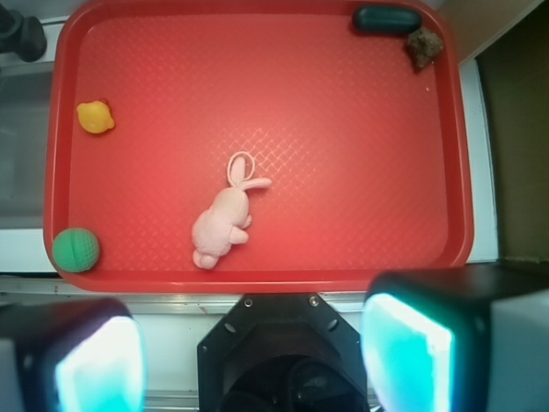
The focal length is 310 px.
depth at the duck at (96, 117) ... 28.8 centimetres
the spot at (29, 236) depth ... 29.1 centimetres
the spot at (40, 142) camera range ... 30.0 centimetres
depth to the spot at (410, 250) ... 31.3 centimetres
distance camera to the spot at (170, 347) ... 29.1 centimetres
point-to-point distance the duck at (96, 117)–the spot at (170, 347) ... 24.1 centimetres
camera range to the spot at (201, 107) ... 31.1 centimetres
